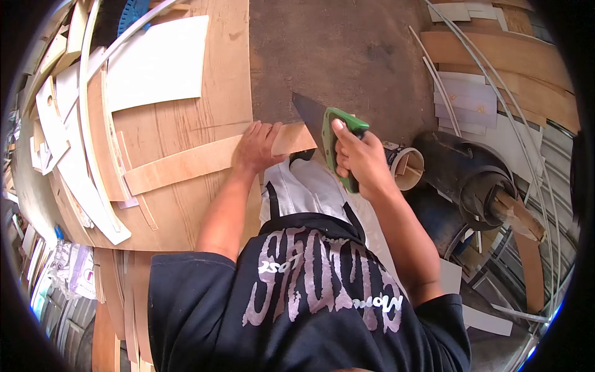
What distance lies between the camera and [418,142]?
149.3 centimetres

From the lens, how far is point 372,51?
113.0cm

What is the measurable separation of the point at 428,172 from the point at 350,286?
5.155 ft

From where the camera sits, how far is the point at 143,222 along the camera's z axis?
1.719 ft

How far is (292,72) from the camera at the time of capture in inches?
43.80

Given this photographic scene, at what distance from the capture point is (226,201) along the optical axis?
1.177ft

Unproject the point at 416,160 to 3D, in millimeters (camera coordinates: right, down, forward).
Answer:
(834, -127, 1119)

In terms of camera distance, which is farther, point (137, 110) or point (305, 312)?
point (137, 110)

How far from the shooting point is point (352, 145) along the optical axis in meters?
0.269

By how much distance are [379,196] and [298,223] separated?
0.250 meters

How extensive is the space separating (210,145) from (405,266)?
1.780 ft

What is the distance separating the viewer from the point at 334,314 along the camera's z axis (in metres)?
0.164

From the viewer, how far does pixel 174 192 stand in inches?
20.44

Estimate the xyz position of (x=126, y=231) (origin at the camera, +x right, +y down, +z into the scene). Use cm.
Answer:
(-62.9, 19.5, 47.7)

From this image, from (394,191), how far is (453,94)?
5.750 ft

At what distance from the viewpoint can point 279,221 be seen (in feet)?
1.543

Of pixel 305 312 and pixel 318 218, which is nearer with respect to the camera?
pixel 305 312

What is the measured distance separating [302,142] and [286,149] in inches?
2.32

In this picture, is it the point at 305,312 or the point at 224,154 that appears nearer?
the point at 305,312

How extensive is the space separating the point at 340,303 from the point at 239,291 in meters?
0.136

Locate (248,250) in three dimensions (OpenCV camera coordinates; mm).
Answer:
(-84, 129, 320)
